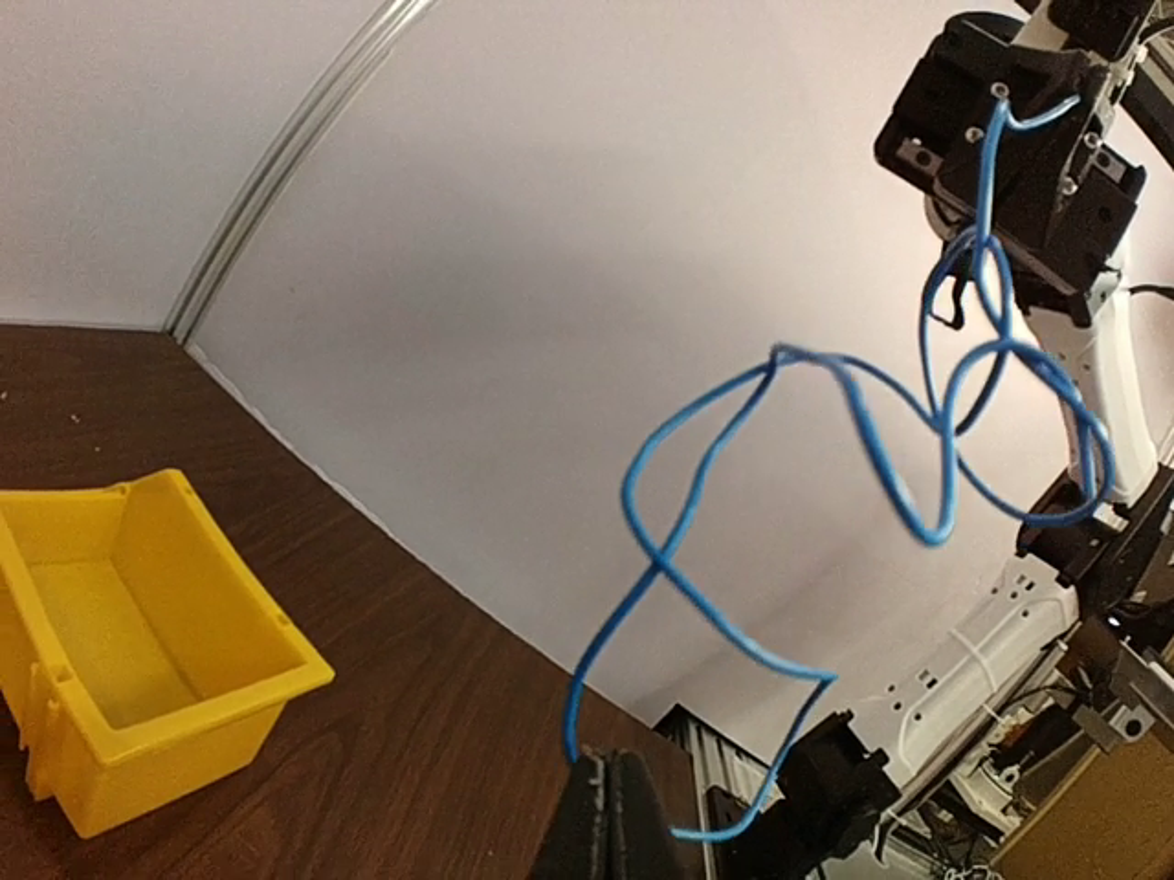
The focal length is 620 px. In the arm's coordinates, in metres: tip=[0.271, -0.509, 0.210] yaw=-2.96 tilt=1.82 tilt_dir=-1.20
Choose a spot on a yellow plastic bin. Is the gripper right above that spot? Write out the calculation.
Yellow plastic bin: pixel (153, 664)
Where the gripper would land: below the image
Error right in the image ≈ -0.144 m
Error up in the image ≈ 0.138 m
Image right, in the arm's axes = (cos(yaw), sin(yaw)) = (cos(-2.96), sin(-2.96)) = (-0.984, -0.181)
Image up, in the arm's axes = (-sin(yaw), cos(yaw)) = (0.181, -0.984)
Move = error right · image right + error up · image up = -0.144 · (-0.984, -0.181) + 0.138 · (0.181, -0.984) = (0.167, -0.110) m
New position = tip + move = (0.271, -0.509) + (0.167, -0.110) = (0.438, -0.619) m
Distance to move = √(0.167² + (-0.110)²) = 0.200 m
Lined up (within 0.02 m)? 0.200 ≥ 0.02, so no
